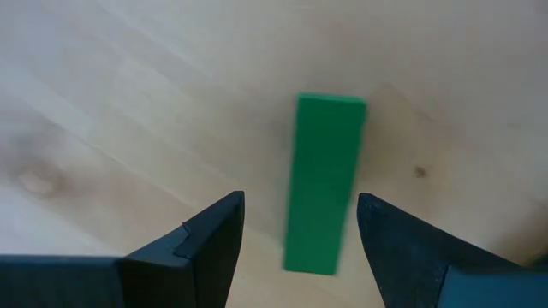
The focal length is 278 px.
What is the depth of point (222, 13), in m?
0.116
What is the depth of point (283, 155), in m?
0.132
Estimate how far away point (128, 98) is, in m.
0.129
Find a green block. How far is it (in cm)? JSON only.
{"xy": [325, 183], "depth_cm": 12.7}
